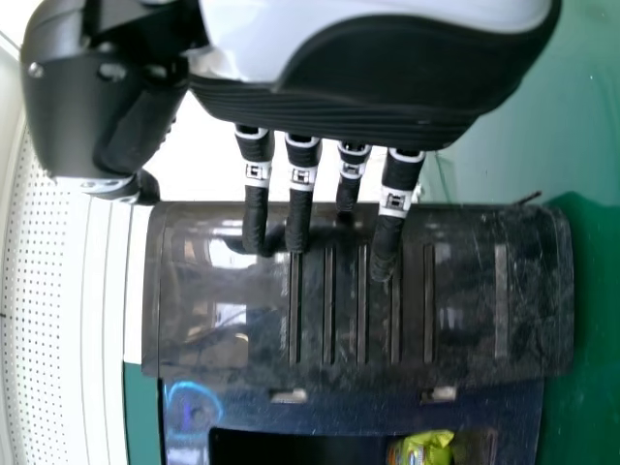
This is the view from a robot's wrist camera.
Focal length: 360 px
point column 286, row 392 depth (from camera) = 0.199 m
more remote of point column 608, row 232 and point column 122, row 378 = point column 122, row 378
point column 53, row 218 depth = 0.679 m
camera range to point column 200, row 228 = 0.193 m
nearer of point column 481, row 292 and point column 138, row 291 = point column 481, row 292
